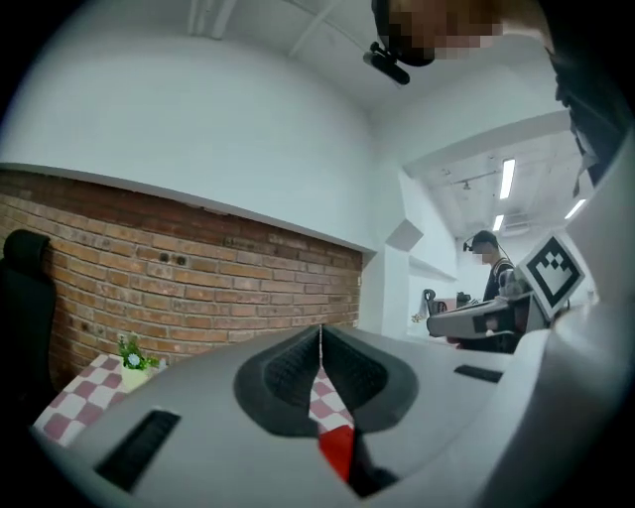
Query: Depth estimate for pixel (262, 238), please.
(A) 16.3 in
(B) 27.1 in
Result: (B) 27.1 in
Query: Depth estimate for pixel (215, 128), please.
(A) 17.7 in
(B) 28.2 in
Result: (A) 17.7 in
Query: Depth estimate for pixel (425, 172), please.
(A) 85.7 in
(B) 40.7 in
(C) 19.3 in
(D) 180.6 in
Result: (B) 40.7 in
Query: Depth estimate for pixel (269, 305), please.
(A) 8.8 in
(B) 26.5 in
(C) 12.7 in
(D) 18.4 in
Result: (B) 26.5 in
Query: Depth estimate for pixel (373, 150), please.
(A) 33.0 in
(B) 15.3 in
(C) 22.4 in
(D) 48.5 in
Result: (D) 48.5 in
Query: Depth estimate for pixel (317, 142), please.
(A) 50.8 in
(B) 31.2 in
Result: (B) 31.2 in
